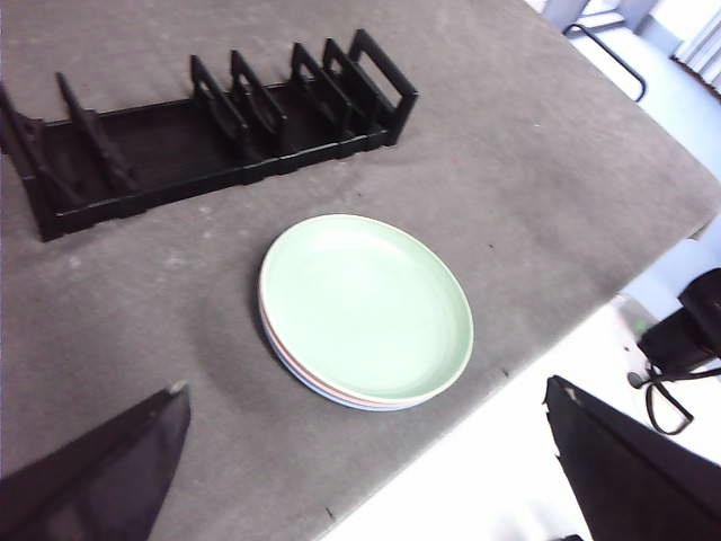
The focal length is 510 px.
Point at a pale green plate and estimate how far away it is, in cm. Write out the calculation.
Position in the image: (364, 304)
Edge pixels: (270, 250), (464, 367)
Apparent span = √((464 - 270)² + (367 - 250)²) = 227 px
True span ≈ 20.5 cm
Distance from the camera = focal length · true span / apparent span = 510 · 20.5 / 227 = 46.1 cm
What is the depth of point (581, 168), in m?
0.751
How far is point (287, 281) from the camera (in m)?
0.469
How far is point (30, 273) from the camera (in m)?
0.416
